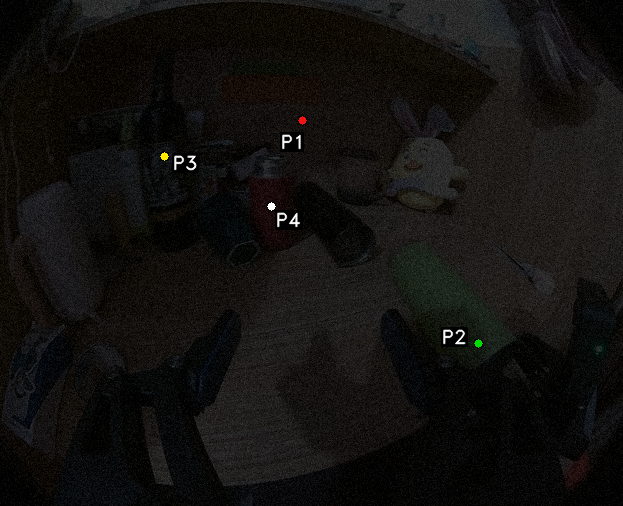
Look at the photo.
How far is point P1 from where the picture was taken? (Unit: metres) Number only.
0.46

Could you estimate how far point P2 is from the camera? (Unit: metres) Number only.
0.15

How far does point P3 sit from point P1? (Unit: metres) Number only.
0.31

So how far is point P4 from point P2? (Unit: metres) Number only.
0.27

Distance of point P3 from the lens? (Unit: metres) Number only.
0.24

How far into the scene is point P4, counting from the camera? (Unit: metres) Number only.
0.30

